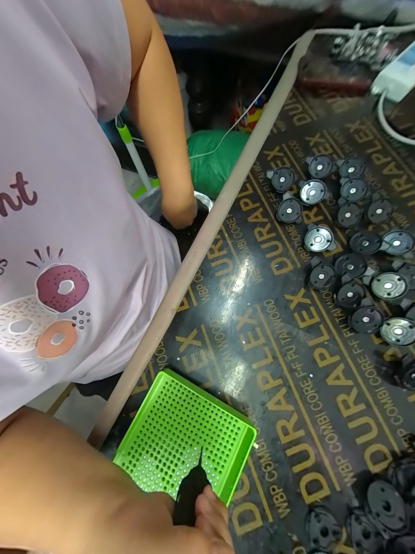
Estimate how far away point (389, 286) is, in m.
0.290
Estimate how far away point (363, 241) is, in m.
0.314
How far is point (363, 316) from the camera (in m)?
0.282
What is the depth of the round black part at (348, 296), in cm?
29.9
